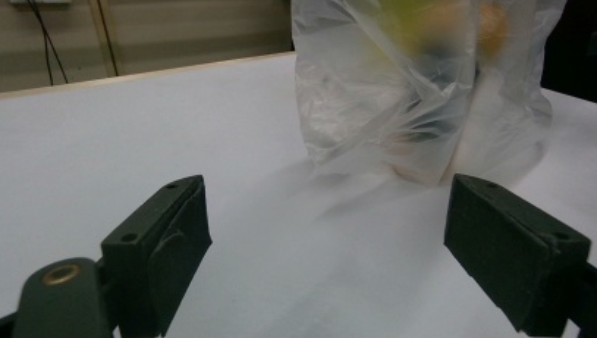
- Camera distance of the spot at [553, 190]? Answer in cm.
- ~28.1 centimetres.
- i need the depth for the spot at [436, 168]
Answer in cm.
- ~24.9 centimetres.
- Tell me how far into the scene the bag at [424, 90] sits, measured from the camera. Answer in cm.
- ~21.4 centimetres.
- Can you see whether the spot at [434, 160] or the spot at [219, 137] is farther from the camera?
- The spot at [219, 137].
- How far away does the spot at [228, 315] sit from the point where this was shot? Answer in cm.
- ~16.4 centimetres.
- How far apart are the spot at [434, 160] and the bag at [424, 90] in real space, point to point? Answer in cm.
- ~5.8 centimetres.
